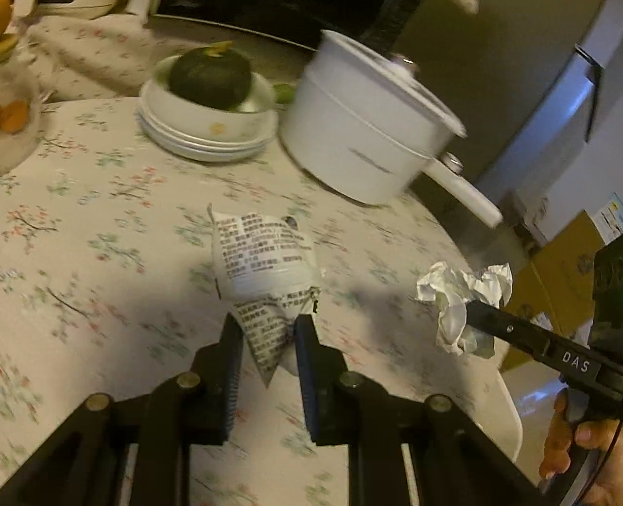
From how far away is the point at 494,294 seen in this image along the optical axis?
0.200 meters

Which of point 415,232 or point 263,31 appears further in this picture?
point 415,232

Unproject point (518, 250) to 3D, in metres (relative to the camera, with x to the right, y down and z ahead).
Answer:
(1.680, -0.015, 1.979)

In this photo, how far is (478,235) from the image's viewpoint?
0.781m

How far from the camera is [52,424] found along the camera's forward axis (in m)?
0.108

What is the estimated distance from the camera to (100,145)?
0.822ft

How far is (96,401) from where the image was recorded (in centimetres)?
5.7

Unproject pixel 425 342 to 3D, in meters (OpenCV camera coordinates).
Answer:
(0.137, 0.105, 0.326)

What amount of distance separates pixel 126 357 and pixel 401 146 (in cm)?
34.9

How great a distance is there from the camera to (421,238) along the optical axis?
46.7 cm

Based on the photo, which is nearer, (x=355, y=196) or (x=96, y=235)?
(x=96, y=235)

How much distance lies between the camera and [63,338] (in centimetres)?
14.4

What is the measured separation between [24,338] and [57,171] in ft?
0.563

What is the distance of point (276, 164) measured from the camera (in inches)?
14.94

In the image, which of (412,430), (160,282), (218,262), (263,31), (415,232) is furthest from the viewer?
(415,232)

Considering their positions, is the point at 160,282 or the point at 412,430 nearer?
the point at 412,430

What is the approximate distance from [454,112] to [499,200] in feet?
0.731

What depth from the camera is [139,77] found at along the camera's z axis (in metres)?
0.337

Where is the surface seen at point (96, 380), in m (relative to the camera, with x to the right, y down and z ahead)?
(-0.135, 0.085, 0.144)

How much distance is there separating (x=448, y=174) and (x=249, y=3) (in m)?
0.399

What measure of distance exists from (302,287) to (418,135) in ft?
0.919

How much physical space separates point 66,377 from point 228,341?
139mm

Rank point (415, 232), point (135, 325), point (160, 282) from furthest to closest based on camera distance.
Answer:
1. point (415, 232)
2. point (160, 282)
3. point (135, 325)
